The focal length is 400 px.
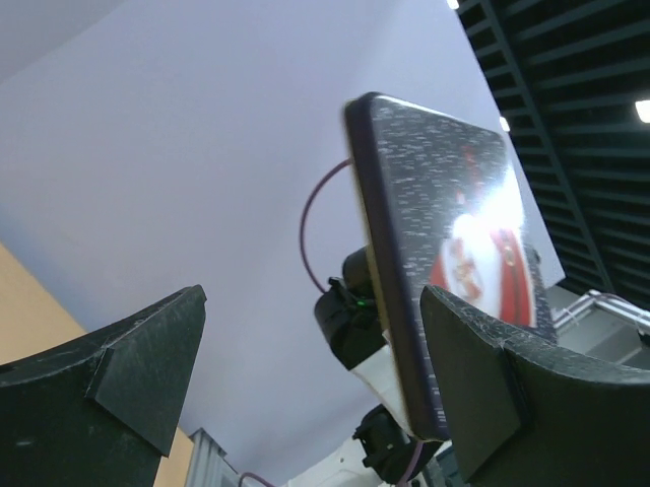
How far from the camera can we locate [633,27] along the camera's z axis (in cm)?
197.7

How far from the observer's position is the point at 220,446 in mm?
888

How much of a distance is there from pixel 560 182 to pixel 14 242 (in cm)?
315.6

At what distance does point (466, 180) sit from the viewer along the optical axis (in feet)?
0.79

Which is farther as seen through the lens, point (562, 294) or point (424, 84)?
point (562, 294)

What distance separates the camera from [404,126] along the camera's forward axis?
0.679ft

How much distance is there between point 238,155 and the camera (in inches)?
30.01

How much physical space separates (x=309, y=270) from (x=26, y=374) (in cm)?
76.1

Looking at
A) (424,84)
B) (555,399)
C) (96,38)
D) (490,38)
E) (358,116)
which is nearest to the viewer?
(555,399)

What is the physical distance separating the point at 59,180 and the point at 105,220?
0.10m

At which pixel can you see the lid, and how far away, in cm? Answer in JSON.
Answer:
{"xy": [447, 223], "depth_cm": 21.5}

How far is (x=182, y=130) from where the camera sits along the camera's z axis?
731 mm

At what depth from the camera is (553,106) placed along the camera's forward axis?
2.64 meters

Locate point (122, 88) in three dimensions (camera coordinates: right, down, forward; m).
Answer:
(-0.363, -0.284, 0.696)

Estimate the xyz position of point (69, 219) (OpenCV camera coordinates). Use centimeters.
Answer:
(-47.4, -5.4, 72.2)

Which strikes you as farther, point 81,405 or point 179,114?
point 179,114

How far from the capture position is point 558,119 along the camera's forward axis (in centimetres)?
269.9

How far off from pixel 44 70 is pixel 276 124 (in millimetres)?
400
